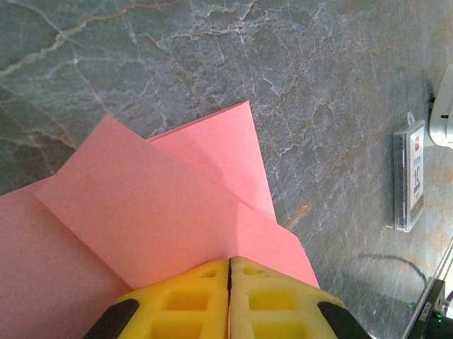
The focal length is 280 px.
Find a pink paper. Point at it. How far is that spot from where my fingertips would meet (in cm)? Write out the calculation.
Where the fingertips would meet: at (226, 273), depth ≈ 9.4 cm
Pink paper: at (156, 220), depth ≈ 7.3 cm
Forward = object depth - fingertip depth = 7.3 - 9.4 = -2.1 cm
Right of the fingertips ≈ -1.9 cm
Down from the fingertips ≈ -2.1 cm
Straight-line distance = sqrt(forward^2 + right^2 + down^2) = sqrt((-2.1)^2 + (-1.9)^2 + (-2.1)^2) = 3.5 cm
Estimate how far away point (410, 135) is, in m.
0.224
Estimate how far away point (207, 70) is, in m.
0.089
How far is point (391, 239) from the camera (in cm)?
24.4
